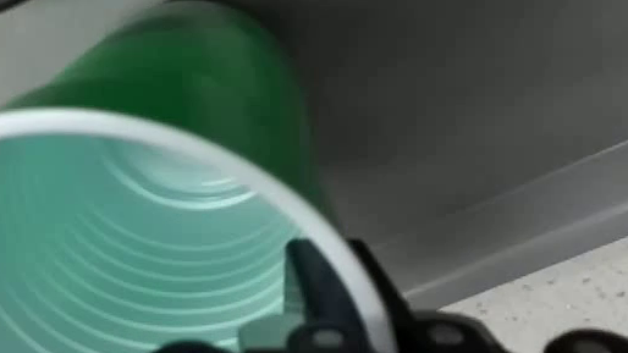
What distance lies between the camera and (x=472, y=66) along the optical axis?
0.825ft

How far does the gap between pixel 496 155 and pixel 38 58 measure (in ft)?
0.44

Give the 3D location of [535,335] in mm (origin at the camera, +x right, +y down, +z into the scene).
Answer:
(74, 54, 317)

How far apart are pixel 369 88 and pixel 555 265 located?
9.4 centimetres

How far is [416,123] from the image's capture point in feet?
0.85

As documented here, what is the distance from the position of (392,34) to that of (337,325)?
13.1cm

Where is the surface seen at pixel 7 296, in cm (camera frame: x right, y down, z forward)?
(-6.7, 2.6, 18.7)

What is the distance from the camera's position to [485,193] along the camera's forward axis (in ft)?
0.91

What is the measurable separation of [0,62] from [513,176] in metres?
0.15

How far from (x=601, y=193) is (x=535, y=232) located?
2.1cm

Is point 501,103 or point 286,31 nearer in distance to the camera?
point 286,31

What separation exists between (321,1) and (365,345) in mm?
132

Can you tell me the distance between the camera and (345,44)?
0.24 m

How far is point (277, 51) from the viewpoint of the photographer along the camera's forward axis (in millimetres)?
228

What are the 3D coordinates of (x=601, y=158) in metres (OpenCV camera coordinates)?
(0.081, -0.005, 0.273)

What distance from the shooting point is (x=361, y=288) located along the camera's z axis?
13.1 cm

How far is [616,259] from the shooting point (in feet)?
0.99

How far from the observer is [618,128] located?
0.881ft

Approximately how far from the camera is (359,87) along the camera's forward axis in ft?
0.82
